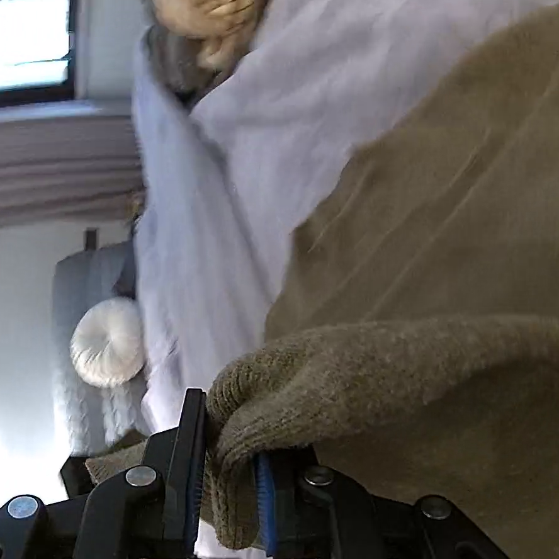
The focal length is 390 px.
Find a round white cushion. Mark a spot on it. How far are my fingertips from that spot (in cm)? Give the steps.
Where the fingertips would meet: at (230, 409), depth ≈ 12.9 cm
Round white cushion: at (107, 342), depth ≈ 160.1 cm
Forward = object depth - fingertip depth = 160.1 - 12.9 = 147.2 cm
Right of the fingertips ≈ -50.9 cm
Down from the fingertips ≈ 13.8 cm
Total distance = √(forward² + right² + down²) = √(147.2² + (-50.9)² + 13.8²) = 156.4 cm
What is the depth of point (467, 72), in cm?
15.4
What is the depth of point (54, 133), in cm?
182.5
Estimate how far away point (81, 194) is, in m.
2.296
